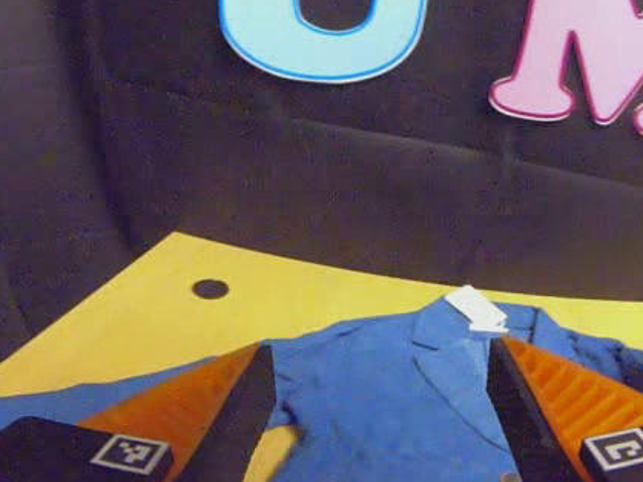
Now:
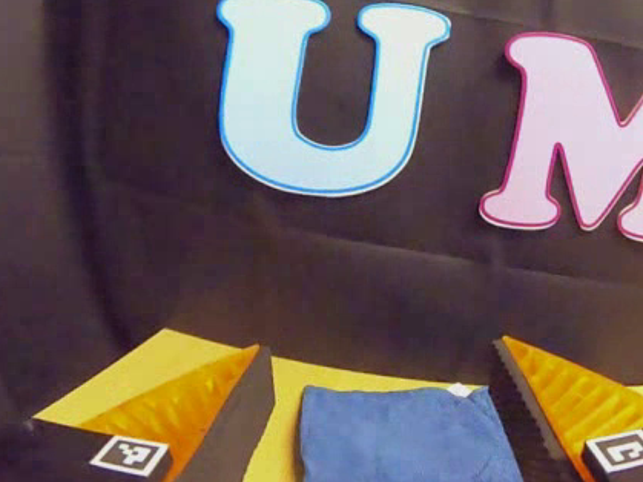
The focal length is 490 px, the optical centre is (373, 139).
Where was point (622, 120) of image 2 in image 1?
[639, 11]
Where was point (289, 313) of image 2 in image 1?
[296, 210]
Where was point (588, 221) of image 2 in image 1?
[603, 115]
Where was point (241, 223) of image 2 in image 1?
[246, 116]
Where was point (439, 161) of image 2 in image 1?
[449, 49]
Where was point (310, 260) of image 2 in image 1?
[316, 152]
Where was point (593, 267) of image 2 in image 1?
[608, 167]
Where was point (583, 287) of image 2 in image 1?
[598, 188]
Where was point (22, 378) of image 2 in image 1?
[33, 297]
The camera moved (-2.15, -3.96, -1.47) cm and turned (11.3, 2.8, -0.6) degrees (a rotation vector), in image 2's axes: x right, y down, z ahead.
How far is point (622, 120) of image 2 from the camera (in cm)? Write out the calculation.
Same point in image 1: (639, 11)
Lens distortion: too large to triangulate
Depth ≈ 60.3 cm
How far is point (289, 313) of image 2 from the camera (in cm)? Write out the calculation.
Same point in image 1: (296, 210)
Lens distortion: too large to triangulate
Depth ≈ 63.8 cm
